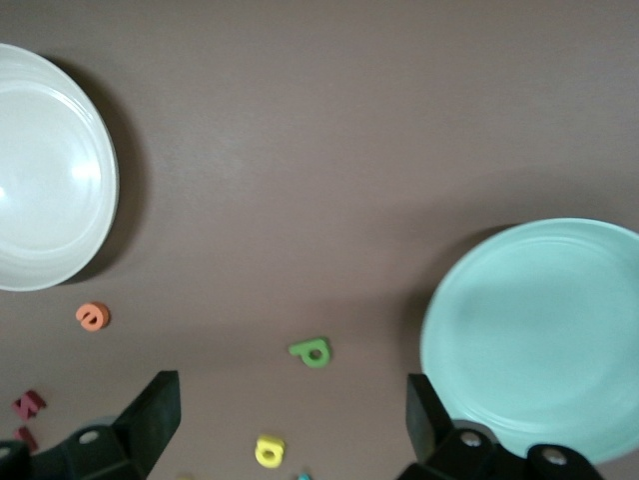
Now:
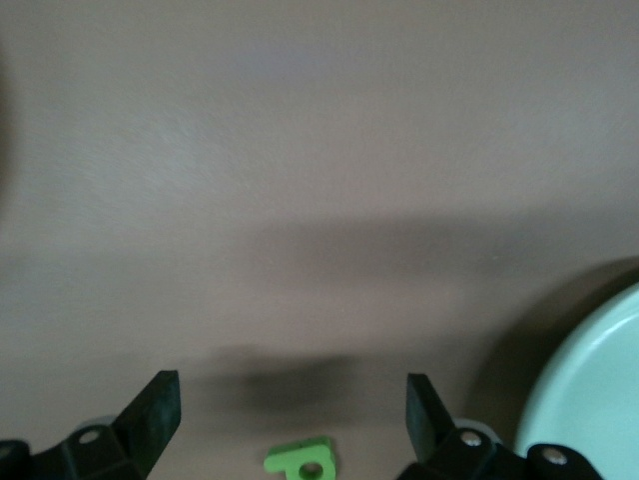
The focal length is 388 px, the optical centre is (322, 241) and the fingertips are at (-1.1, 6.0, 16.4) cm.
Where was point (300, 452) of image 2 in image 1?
[309, 344]
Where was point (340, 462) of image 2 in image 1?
[333, 351]
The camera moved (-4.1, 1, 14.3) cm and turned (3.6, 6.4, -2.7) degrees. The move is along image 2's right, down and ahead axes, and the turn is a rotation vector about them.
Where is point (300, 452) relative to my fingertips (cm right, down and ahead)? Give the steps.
Match in image 1: (309, 344)
Lens distortion: small
Without the rotation = (309, 344) rotated by (-3.6, -6.4, 2.7) degrees = (259, 370)
Disparity in y = 370 - 452 = -82 px
Pixels from centre = 370 - 241 = 129 px
Depth = (focal length * move down - pixels from centre * move ahead) / disparity = (388 * 1 - 129 * 14.3) / (-82) = (388 - 1844.7) / (-82) = -1456.7 / (-82) = 17.8 cm
Right of the camera = (x - centre x) * depth / focal length = (300 - 322) * 17.8 / 388 = -1.0 cm
Down from the camera = (y - centre y) * depth / focal length = (452 - 241) * 17.8 / 388 = 9.7 cm
From the fingertips = (right, down, depth) - fingertips = (-1.0, 9.7, 17.8) - (-1.1, 6.0, 16.4) = (0.1, 3.7, 1.4) cm
If I closed now, would that point be between the fingertips? no
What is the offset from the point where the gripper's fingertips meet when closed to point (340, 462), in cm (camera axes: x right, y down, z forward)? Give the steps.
Match in image 1: (333, 351)
Lens distortion: small
Without the rotation = (333, 351) rotated by (-3.6, -6.4, 2.7) degrees = (283, 378)
Disparity in y = 378 - 462 = -84 px
Pixels from centre = 378 - 241 = 137 px
Depth = (focal length * move down - pixels from centre * move ahead) / disparity = (388 * 1 - 137 * 14.3) / (-84) = (388 - 1959.1) / (-84) = -1571.1 / (-84) = 18.7 cm
Right of the camera = (x - centre x) * depth / focal length = (340 - 322) * 18.7 / 388 = 0.9 cm
Down from the camera = (y - centre y) * depth / focal length = (462 - 241) * 18.7 / 388 = 10.7 cm
From the fingertips = (right, down, depth) - fingertips = (0.9, 10.7, 18.7) - (-1.1, 6.0, 16.4) = (2.0, 4.7, 2.3) cm
If I closed now, would that point be between the fingertips? no
